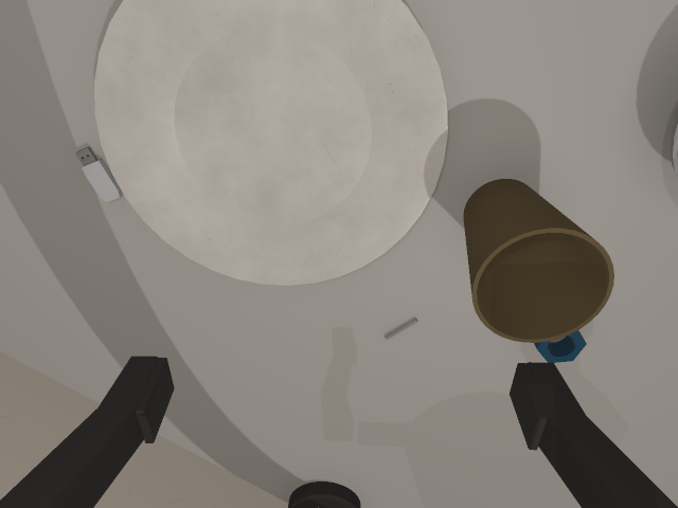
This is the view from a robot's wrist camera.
Input: What is the distance between the camera and the cup seen at (534, 268) in centimeters? Use a full sentence.
Output: In camera coordinates, the cup seen at (534, 268) has a depth of 39.5 cm.
Input: If you measured straight from the nut seen at (561, 348) to the plate seen at (272, 129) with a ruler, what would you get in centimeters? Use a full sentence.
Output: The distance separating the nut seen at (561, 348) and the plate seen at (272, 129) is roughly 33.2 cm.
Input: How much further from the camera does the nut seen at (561, 348) appear to be than the plate seen at (272, 129) in centimeters? Use a full sentence.
Output: The front-to-back separation from the plate seen at (272, 129) back to the nut seen at (561, 348) is 8.5 cm.
Input: How far back from the lens is the spot at (144, 164) in centimeters? Use a full sentence.
Output: The photo places the spot at (144, 164) at a depth of 40.3 cm.
